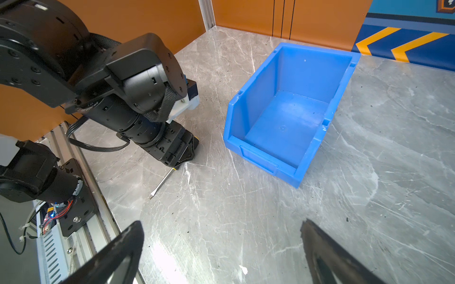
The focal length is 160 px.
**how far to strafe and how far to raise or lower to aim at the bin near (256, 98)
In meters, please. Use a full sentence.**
To aim the arm at the bin, jog it 0.075 m right and 0.004 m up.

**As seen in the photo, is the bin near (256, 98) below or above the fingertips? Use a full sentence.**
The bin near (256, 98) appears above the fingertips in the photo.

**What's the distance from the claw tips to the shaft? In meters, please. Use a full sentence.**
The shaft is located 0.289 m from the end effector's fingertips.

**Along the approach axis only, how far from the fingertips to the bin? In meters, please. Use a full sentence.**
Measured along the approach axis, the fingertips are short of the bin by 0.275 m.

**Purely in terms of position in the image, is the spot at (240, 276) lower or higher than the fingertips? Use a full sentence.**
In the image, the spot at (240, 276) appears lower than the fingertips.

